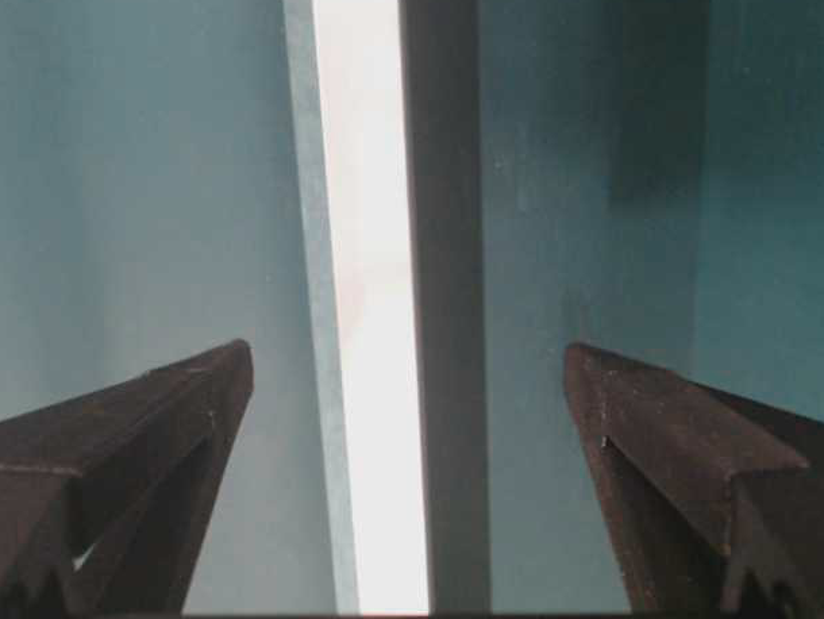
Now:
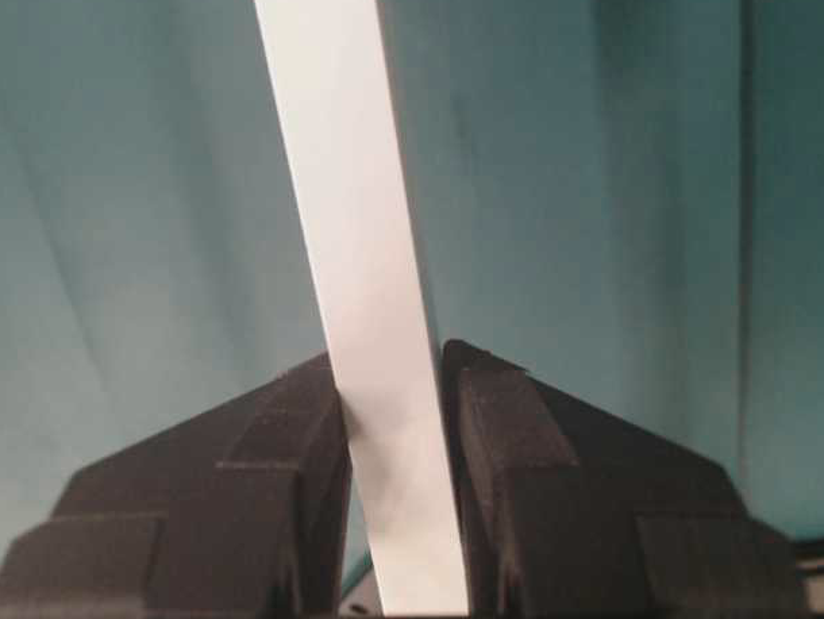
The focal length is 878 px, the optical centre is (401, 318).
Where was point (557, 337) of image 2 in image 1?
out of view
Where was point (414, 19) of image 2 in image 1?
[520, 131]
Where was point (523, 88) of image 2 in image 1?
[715, 287]
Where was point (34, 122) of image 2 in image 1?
out of view
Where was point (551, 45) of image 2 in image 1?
[785, 212]
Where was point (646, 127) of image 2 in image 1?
out of view
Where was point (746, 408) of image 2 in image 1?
out of view
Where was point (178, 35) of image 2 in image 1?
[55, 108]
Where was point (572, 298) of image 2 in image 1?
out of view
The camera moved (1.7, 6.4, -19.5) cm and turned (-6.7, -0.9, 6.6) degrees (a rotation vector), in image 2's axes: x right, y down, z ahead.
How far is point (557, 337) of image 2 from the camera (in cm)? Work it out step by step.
Match in image 1: out of view, so can't triangulate
Depth by eye ≈ 44.0 cm
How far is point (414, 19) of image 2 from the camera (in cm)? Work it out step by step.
Match in image 1: (520, 131)
Lens distortion: small
Corrected for the turn = (520, 131) rotated by (6.7, 0.9, -6.6) degrees = (509, 6)
Disparity in x = 509 - 414 = 95 px
Pixels from centre = 509 - 401 = 108 px
Depth = (focal length · move right - pixels from centre · move ahead) / disparity = (878 · 1.7 - 108 · (-19.5)) / 95 = (1492.6 - (-2106)) / 95 = 3598.6 / 95 = 37.9 cm
